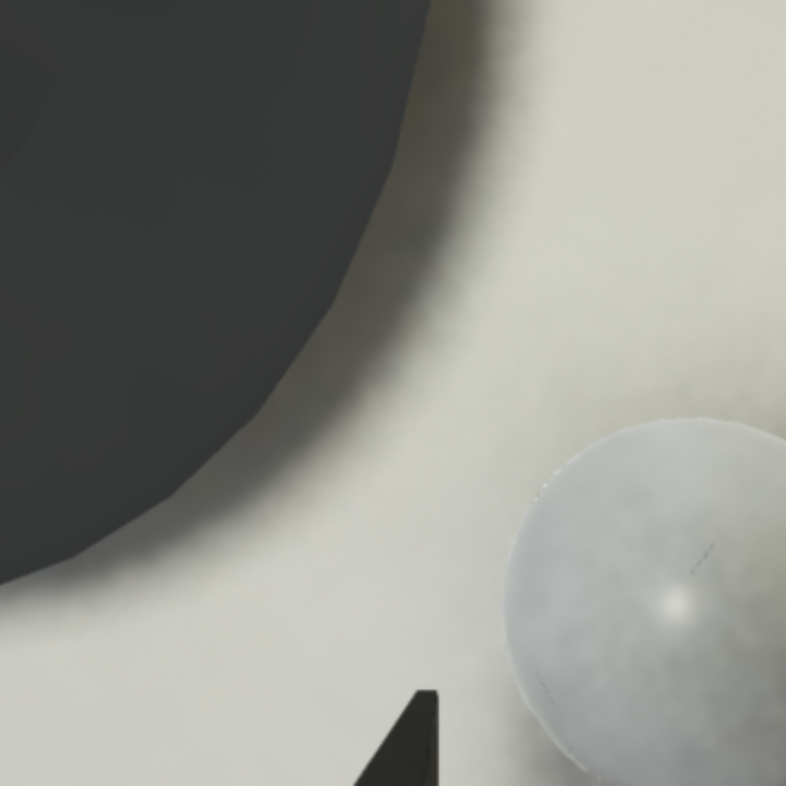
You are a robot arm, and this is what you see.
1. Which way should you move, and how far in each direction, so you point directly at the ball, in inches? Return JSON. Use signs: + is left and up.
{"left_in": 0.4, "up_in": 1.0}
2. Tell me how far the end effector's fingertips are from the point at column 778, row 343. Measure in inches. Return JSON.
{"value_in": 1.9}
3. The gripper must shift which way to line up with the point at column 16, row 199, left or right? Return JSON.
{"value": "left"}
